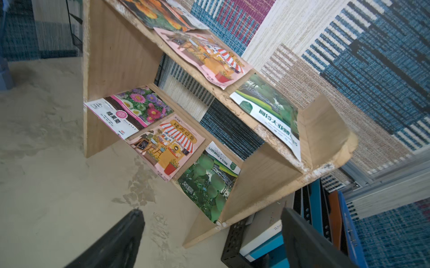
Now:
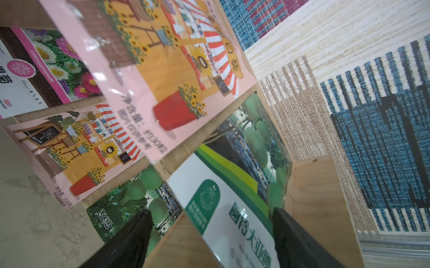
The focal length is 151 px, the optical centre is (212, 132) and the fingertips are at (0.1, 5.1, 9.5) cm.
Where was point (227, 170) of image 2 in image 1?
[252, 99]
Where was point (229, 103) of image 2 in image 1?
[242, 76]
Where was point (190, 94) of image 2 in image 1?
[224, 73]
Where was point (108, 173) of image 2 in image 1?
[180, 161]
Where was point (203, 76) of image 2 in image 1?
[225, 67]
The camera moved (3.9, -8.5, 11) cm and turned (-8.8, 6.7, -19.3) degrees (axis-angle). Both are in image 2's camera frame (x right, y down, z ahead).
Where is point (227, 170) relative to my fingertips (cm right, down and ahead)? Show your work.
Same point in image 1: (252, 99)
Lens distortion: small
With the camera's turn undone = (252, 99) rotated by (8.8, -6.7, 19.3) degrees = (248, 88)
Shift in y = 88 - 170 = -82 px
Pixels from centre = 88 - 132 = -44 px
Depth = (focal length × move down - pixels from centre × move ahead) / shift = (151 × (-8.5) - (-44) × 11) / (-82) = (-1283.5 - (-484)) / (-82) = -799.5 / (-82) = 9.8 cm
Right of the camera = (x - centre x) × depth / focal length = (227 - 212) × 9.8 / 151 = 1.0 cm
Down from the camera = (y - centre y) × depth / focal length = (170 - 132) × 9.8 / 151 = 2.5 cm
Offset = (right, down, depth) - fingertips = (1.0, 2.5, 9.8) - (0.1, 5.1, 9.5) = (0.9, -2.6, 0.3) cm
Would the fingertips close on that exact spot? no
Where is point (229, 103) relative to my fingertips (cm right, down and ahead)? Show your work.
Same point in image 1: (242, 76)
Lens distortion: small, but non-square pixels can throw off triangulation
Estimated depth ≈ 13.7 cm
Right of the camera = (x - centre x) × depth / focal length = (229 - 212) × 13.7 / 151 = 1.5 cm
Down from the camera = (y - centre y) × depth / focal length = (103 - 132) × 13.7 / 151 = -2.6 cm
Offset = (right, down, depth) - fingertips = (1.5, -2.6, 13.7) - (0.1, 5.1, 9.5) = (1.4, -7.7, 4.2) cm
Would the fingertips close on that exact spot? no
